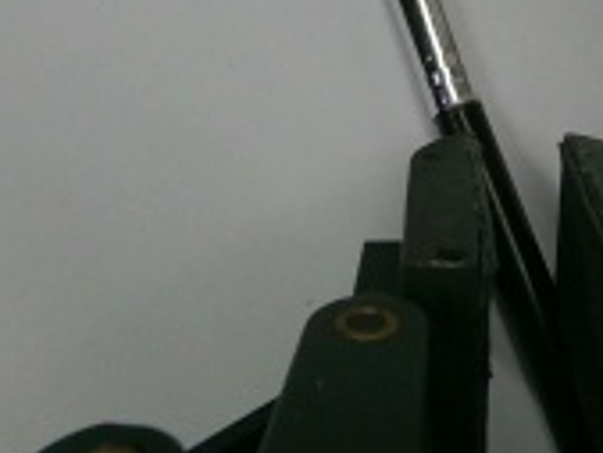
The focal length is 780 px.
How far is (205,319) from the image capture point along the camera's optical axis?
11.4cm

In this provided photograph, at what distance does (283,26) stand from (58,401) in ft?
0.206

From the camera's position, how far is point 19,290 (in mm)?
120

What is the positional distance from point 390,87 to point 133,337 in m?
0.051

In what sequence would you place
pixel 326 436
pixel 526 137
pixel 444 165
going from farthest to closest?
pixel 526 137
pixel 444 165
pixel 326 436

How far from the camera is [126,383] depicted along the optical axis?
0.114 metres

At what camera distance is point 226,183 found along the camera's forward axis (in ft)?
0.389

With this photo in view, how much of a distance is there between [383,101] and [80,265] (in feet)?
0.163

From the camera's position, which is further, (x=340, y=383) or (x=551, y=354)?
(x=551, y=354)

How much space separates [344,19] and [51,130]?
0.156 ft

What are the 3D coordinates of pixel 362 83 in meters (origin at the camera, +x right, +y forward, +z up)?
(0.009, 0.119, 0.022)

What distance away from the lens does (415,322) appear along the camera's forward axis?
0.226 ft

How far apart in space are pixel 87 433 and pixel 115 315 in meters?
0.052

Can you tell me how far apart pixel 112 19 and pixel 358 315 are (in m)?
0.079

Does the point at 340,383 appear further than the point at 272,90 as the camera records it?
No

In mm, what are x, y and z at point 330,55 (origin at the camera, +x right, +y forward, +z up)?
(5, 121, 27)

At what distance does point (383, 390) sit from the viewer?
6.1 cm

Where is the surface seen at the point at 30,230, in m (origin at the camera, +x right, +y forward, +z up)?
(-0.038, 0.122, 0.000)

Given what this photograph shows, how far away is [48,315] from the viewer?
4.66 inches

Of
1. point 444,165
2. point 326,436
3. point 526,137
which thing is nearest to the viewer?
point 326,436

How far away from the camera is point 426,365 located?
0.064 meters

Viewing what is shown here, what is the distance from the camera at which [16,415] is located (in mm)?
116

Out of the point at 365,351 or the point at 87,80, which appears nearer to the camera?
the point at 365,351
